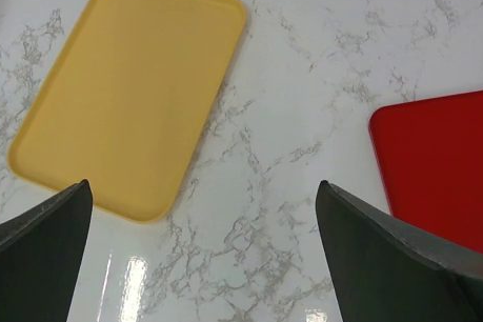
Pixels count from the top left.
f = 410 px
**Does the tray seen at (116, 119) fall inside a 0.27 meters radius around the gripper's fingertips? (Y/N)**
N

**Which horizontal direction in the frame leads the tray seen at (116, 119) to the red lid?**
right

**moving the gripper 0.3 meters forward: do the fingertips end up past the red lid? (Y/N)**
Y

